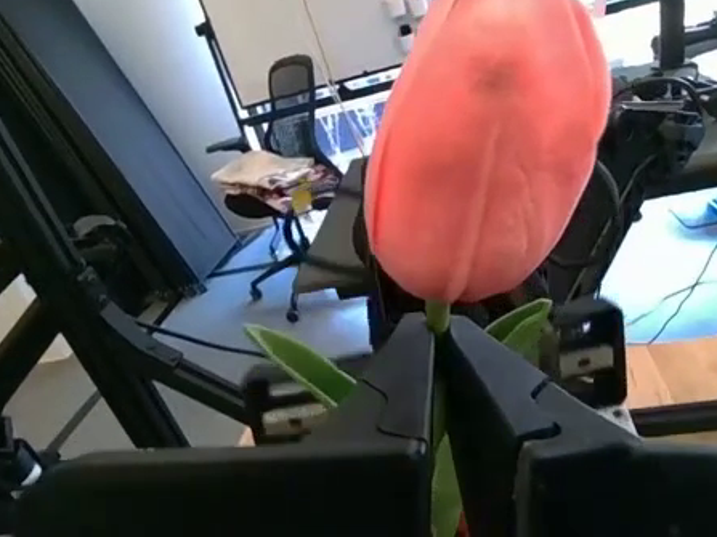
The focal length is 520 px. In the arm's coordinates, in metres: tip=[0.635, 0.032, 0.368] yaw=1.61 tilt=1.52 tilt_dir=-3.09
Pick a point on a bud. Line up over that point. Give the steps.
Bud: at (485, 137)
Where the gripper would land: (448, 336)
Offset right in the image ≈ 0.014 m
Offset up in the image ≈ -0.005 m (measured parallel to the ground, though from here the point appears above the landing spot)
Image right, in the arm's axes = (cos(yaw), sin(yaw)) = (cos(1.61), sin(1.61)) = (-0.039, 0.999)
Image up, in the arm's axes = (-sin(yaw), cos(yaw)) = (-0.999, -0.039)
Move = offset right · image right + offset up · image up = 0.014 · (-0.039, 0.999) + (-0.005) · (-0.999, -0.039) = (0.004, 0.014) m
Goal = tip + move = (0.635, 0.032) + (0.004, 0.014) = (0.639, 0.046) m
Distance to move = √(0.004² + 0.014²) = 0.015 m
Lined up already (within 0.02 m)? 0.015 < 0.02, so yes
